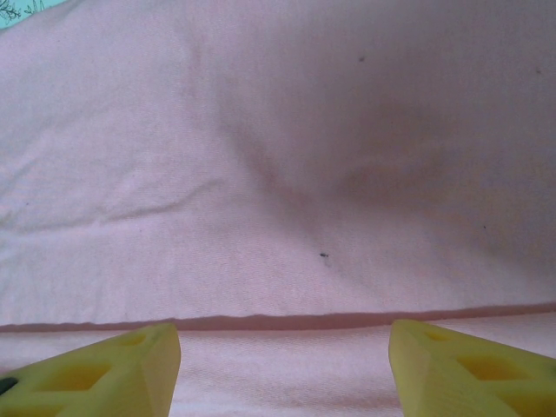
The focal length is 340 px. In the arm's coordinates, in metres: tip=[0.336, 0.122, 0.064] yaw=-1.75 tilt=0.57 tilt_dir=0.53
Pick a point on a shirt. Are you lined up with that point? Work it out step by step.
Shirt: pixel (278, 321)
Where the gripper would land: (329, 291)
Error right in the image ≈ -0.024 m
Error up in the image ≈ -0.015 m
Image right, in the arm's axes = (cos(yaw), sin(yaw)) = (cos(-1.75), sin(-1.75)) = (-0.178, -0.984)
Image up, in the arm's axes = (-sin(yaw), cos(yaw)) = (0.984, -0.178)
Move = error right * image right + error up * image up = -0.024 * (-0.178, -0.984) + (-0.015) * (0.984, -0.178) = (-0.010, 0.026) m
Goal = tip + move = (0.336, 0.122) + (-0.010, 0.026) = (0.326, 0.148) m
Distance to move = sqrt((-0.010)^2 + 0.026^2) = 0.028 m
Lined up (within 0.02 m)? 0.028 >= 0.02, so no
